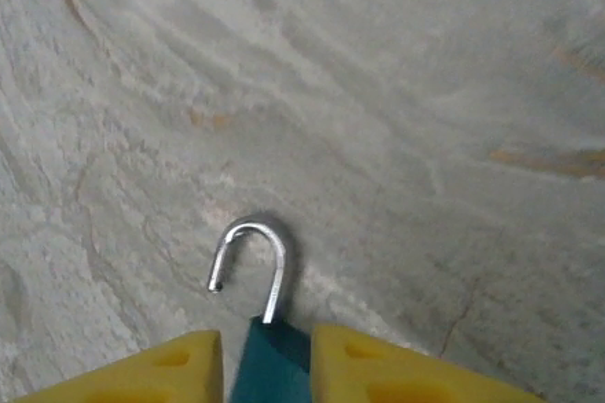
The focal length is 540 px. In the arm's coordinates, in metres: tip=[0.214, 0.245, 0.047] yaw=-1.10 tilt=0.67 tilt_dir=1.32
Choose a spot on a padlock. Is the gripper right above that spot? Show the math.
Padlock: pixel (270, 398)
Going straight down, the gripper lands at: (345, 300)
Offset right in the image: about -0.014 m
Offset up in the image: about -0.021 m
Image right, in the arm's axes = (cos(yaw), sin(yaw)) = (cos(-1.10), sin(-1.10)) = (0.454, -0.891)
Image up, in the arm's axes = (-sin(yaw), cos(yaw)) = (0.891, 0.454)
Move = offset right * image right + offset up * image up = -0.014 * (0.454, -0.891) + (-0.021) * (0.891, 0.454) = (-0.025, 0.003) m
New position = tip + move = (0.214, 0.245) + (-0.025, 0.003) = (0.189, 0.248) m
Length of the move = sqrt((-0.025)^2 + 0.003^2) = 0.025 m
Lined up (within 0.02 m)? 0.025 >= 0.02, so no
